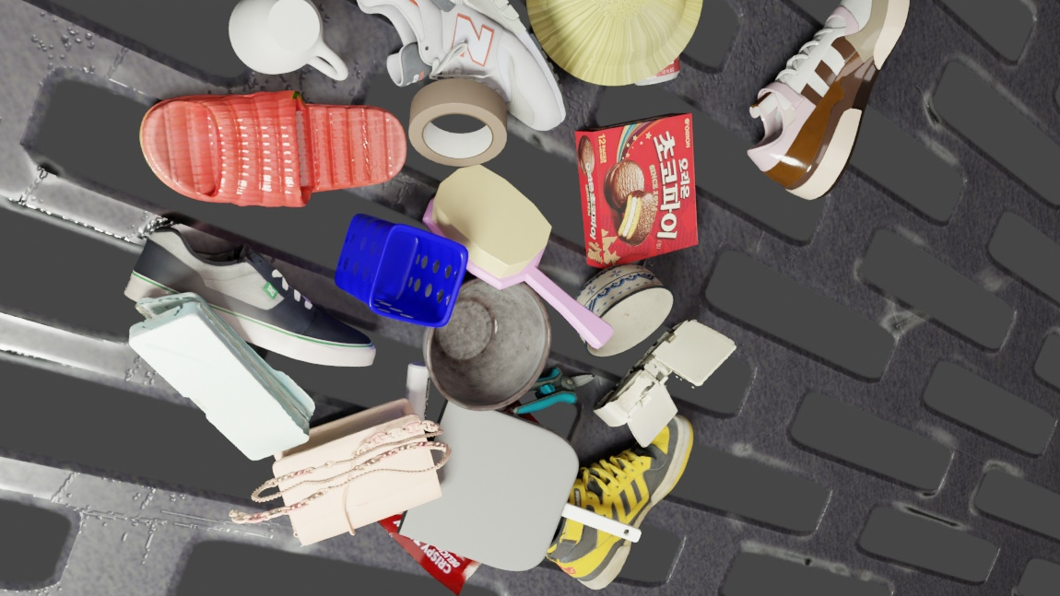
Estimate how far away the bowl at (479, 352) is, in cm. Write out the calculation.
Opposite edges: (478, 278), (478, 410)
Real size parallel to the image plane: about 14.0 cm
Size in pixels = 410 - 278 = 132 px
Focal length: about 850 px
Distance = focal length * real size / size in pixels = 850 * 14.0 / 132 = 90.2 cm
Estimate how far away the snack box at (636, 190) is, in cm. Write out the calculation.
Opposite edges: (636, 121), (636, 261)
Real size parallel to the image plane: about 16.0 cm
Size in pixels = 261 - 121 = 140 px
Distance = focal length * real size / size in pixels = 850 * 16.0 / 140 = 97.1 cm
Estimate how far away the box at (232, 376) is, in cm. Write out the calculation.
Opposite edges: (141, 298), (297, 446)
Real size parallel to the image plane: about 19.1 cm
Size in pixels = sqrt((297 - 141)^2 + (446 - 298)^2) = 215 px
Distance = focal length * real size / size in pixels = 850 * 19.1 / 215 = 75.5 cm
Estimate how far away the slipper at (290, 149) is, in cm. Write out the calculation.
Opposite edges: (140, 149), (406, 149)
Real size parallel to the image plane: about 24.2 cm
Size in pixels = 406 - 140 = 266 px
Distance = focal length * real size / size in pixels = 850 * 24.2 / 266 = 77.3 cm
